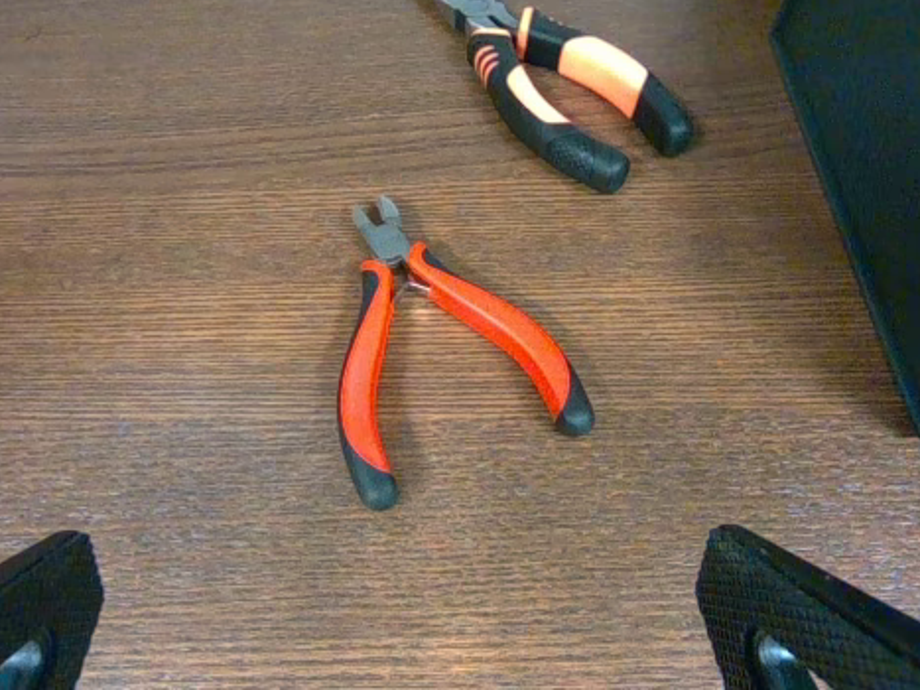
the red pliers at (491, 316) lateral offset: Right by 2.8 cm
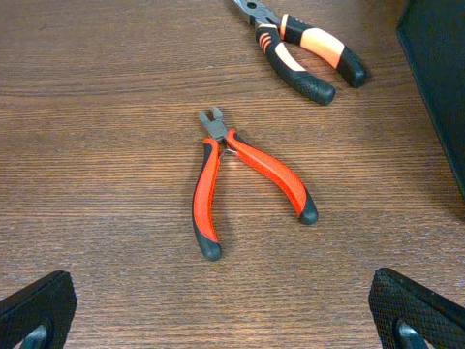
the red pliers at (265, 164) lateral offset: Right by 2.7 cm
